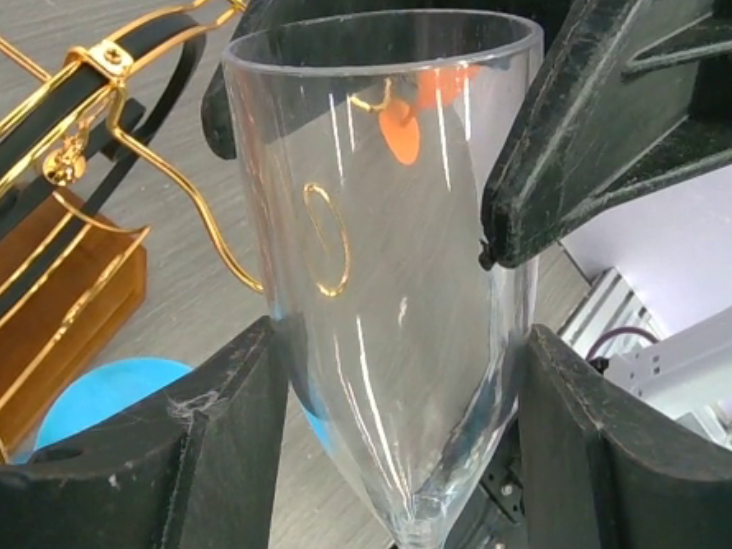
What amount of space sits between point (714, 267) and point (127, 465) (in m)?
0.866

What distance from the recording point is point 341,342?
0.366 feet

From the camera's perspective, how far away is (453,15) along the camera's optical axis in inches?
4.84

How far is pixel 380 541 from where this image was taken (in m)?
0.559

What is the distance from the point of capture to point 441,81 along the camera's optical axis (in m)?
0.088

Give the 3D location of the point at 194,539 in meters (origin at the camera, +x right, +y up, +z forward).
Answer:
(-0.021, -0.033, 0.082)

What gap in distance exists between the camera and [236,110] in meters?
0.103

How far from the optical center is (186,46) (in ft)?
1.264

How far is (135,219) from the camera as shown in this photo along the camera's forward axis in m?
0.555

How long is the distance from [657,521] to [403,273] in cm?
5.3

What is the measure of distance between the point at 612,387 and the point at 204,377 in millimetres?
65

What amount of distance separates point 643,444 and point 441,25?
87mm

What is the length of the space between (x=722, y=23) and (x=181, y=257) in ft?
1.645

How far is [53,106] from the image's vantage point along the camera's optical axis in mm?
246

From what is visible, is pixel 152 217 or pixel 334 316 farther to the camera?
pixel 152 217

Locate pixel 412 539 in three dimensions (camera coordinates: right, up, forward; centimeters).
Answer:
(1.0, -5.4, 13.2)

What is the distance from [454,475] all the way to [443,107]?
2.81 inches

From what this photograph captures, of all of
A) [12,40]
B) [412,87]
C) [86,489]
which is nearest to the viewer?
[86,489]

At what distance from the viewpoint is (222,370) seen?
0.109 meters

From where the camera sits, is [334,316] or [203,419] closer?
[203,419]

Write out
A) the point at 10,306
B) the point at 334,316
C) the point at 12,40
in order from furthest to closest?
the point at 12,40, the point at 10,306, the point at 334,316

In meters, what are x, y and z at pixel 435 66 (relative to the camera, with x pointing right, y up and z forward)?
(0.009, 0.028, 0.087)

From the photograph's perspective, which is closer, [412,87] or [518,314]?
[412,87]
